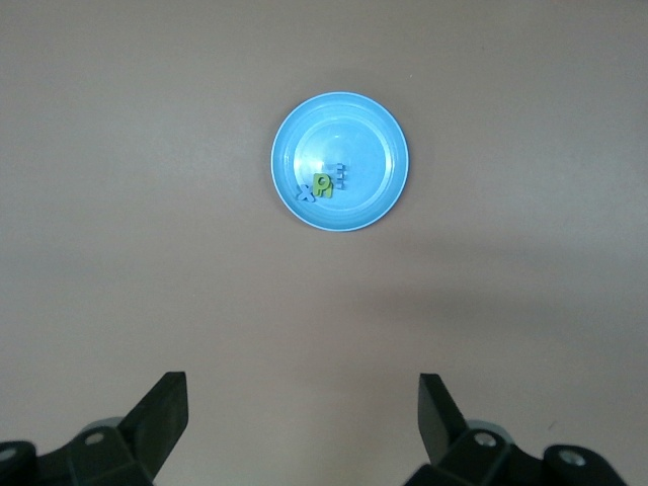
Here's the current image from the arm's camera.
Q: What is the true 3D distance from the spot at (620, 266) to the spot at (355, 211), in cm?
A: 41.8 cm
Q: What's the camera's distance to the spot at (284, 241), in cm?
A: 61.0 cm
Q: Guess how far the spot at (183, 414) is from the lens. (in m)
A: 0.148 m
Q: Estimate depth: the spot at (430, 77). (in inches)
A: 22.5 in
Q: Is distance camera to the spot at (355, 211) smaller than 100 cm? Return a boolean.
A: True
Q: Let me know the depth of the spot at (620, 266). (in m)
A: 0.600 m
